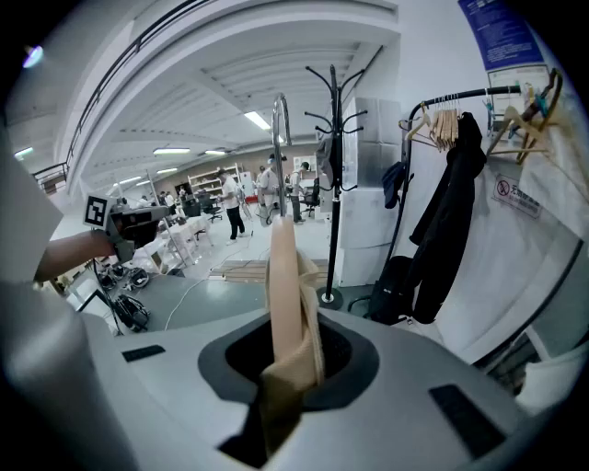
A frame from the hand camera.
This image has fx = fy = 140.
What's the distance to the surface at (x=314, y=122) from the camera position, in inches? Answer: Somewhere near 146.7 inches.
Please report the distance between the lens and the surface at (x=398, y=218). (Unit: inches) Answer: Close to 30.7 inches.
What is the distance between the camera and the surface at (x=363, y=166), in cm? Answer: Somewhere near 89.6 centimeters.
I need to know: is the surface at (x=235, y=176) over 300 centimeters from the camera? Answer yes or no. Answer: yes
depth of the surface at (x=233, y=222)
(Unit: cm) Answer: It's about 310.6 centimeters away.
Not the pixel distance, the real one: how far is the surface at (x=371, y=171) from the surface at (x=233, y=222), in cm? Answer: Best guess: 298.2 centimeters.
